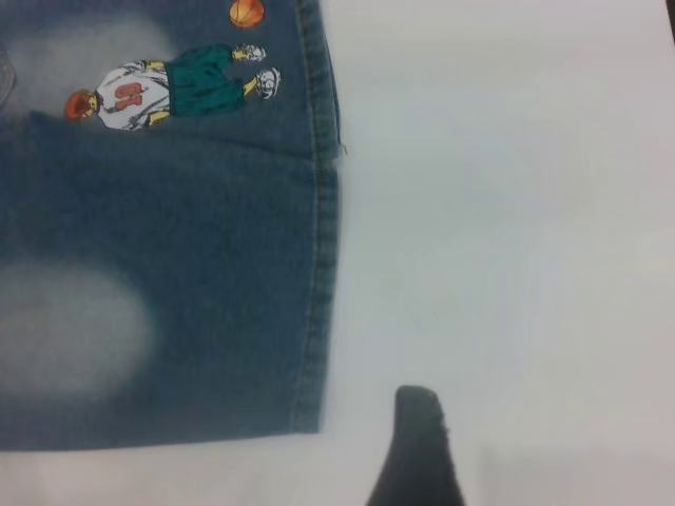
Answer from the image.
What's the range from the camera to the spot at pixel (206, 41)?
51.3cm.
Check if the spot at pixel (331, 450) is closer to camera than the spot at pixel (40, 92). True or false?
True.
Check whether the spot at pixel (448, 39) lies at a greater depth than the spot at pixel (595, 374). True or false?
True.
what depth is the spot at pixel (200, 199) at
46.3cm.
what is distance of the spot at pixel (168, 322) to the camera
44.3cm.
